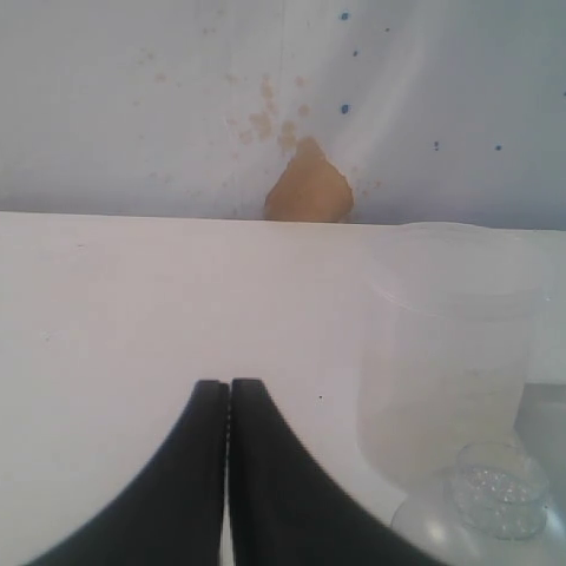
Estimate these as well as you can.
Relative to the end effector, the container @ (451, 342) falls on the right.
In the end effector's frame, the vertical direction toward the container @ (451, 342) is down.
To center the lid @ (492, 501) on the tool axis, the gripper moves 0.127 meters to the right and 0.132 meters down.
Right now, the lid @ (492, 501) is 0.217 meters from the gripper tips.
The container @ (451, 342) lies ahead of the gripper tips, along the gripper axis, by 0.159 meters.
